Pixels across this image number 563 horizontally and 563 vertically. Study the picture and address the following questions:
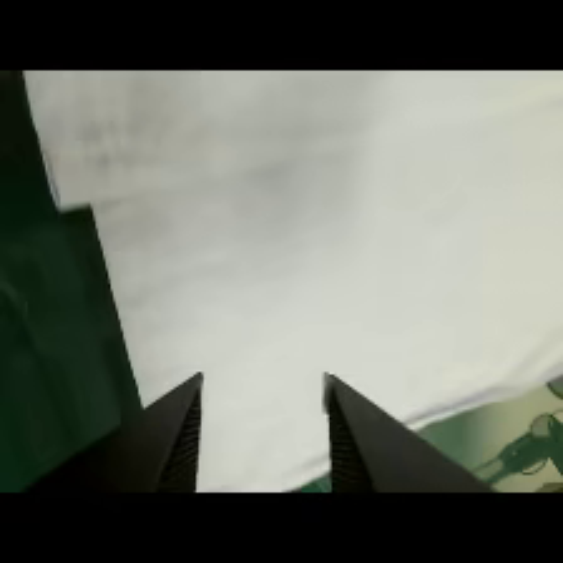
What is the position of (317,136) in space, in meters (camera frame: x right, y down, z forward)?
(0.020, -0.056, 0.218)

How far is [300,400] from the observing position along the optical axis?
29.8 centimetres

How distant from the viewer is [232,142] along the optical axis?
204 millimetres

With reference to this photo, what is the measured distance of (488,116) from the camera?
25.0 cm

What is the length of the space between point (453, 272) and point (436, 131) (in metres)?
0.080

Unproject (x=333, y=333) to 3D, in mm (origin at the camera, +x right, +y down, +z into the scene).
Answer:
(33, 19, 280)

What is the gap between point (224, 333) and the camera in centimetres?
25.0

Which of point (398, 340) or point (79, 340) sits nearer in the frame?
point (79, 340)

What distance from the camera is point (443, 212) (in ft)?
0.882

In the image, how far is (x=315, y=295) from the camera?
0.858 feet

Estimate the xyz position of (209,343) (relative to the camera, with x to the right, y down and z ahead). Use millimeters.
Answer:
(-22, 21, 250)

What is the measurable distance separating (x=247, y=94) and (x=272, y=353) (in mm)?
118

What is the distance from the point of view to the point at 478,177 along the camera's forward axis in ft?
0.875

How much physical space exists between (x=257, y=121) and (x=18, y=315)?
0.104 metres

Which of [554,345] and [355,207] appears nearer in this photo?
[355,207]

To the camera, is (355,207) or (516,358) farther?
(516,358)

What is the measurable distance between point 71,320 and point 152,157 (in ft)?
0.215

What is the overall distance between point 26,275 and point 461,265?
0.199 metres

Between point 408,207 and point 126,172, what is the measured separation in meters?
0.124

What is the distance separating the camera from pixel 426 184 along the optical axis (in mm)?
255

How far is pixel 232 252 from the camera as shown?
229 mm
